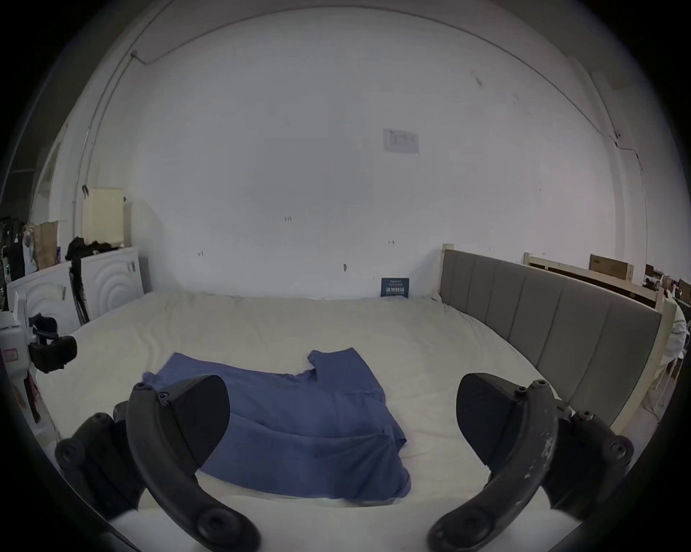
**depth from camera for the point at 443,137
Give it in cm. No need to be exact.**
103

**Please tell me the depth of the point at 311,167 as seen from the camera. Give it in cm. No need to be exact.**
107

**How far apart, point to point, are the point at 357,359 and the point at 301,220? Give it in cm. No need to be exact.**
85

